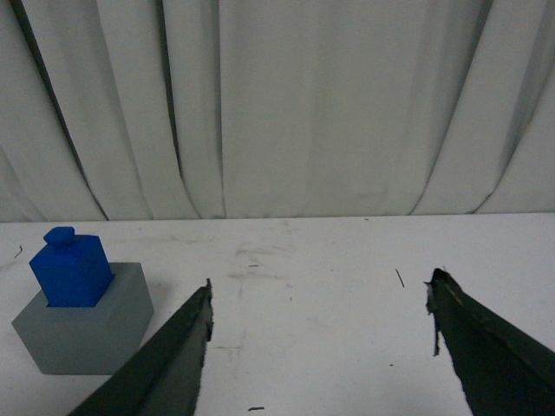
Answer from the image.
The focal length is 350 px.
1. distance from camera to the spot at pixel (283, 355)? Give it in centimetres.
About 37.9 centimetres
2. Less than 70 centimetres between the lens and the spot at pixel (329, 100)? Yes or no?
Yes
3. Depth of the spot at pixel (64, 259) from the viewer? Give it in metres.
About 0.308 metres
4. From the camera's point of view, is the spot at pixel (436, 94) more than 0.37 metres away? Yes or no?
Yes
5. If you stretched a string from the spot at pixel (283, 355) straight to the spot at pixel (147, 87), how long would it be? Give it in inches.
About 14.8 inches
